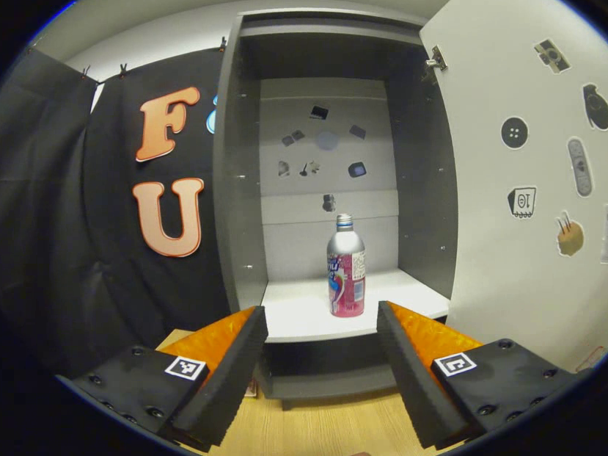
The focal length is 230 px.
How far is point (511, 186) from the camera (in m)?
0.224
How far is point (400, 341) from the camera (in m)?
0.094
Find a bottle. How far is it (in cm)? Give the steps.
Position in the image: (346, 245)
Edge pixels: (328, 265), (364, 265)
Span in the image = 364 − 328 = 36 px
Actual span ≈ 5.9 cm
Depth = focal length × actual span ÷ span in the image = 230 × 5.9 ÷ 36 = 37.7 cm
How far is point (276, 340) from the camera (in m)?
0.305
